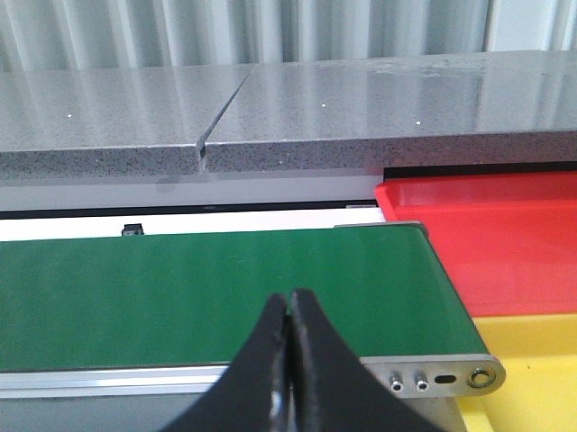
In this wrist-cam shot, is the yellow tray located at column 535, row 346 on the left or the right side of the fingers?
right
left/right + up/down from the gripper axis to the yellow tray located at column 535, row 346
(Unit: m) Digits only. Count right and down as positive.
0.180, 0.142
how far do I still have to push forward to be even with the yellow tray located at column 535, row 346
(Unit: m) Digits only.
0.177
